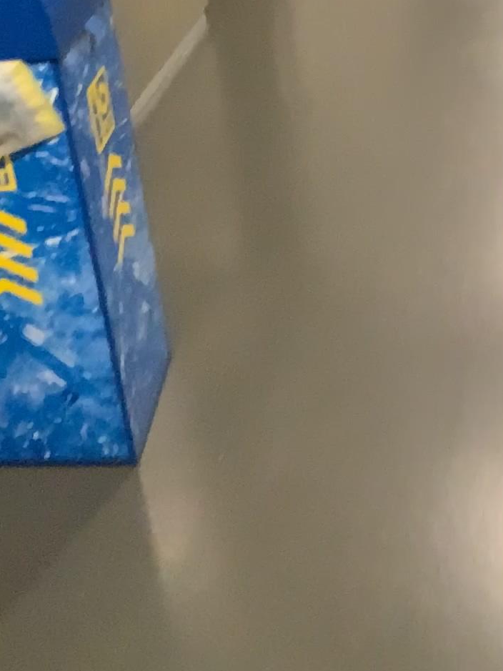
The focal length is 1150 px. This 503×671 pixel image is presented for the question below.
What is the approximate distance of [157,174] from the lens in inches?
128

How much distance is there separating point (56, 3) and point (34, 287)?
0.52m

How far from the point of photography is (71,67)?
6.19 feet

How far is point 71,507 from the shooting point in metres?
2.18

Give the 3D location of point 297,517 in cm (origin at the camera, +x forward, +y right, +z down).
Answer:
(208, 8, 32)

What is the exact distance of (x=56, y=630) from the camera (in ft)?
6.33

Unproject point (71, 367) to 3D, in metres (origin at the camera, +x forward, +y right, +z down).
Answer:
(2.17, -0.34, 0.06)

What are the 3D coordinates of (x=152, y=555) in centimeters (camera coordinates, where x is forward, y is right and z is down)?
(205, -17, 38)

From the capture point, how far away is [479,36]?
152 inches

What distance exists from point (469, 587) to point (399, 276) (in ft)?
3.06

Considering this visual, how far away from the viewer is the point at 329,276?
2717mm

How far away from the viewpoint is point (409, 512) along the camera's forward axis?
6.77ft

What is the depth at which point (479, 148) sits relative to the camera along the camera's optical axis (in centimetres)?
316

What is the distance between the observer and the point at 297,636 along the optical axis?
1.87 meters

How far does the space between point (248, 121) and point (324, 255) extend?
86 centimetres
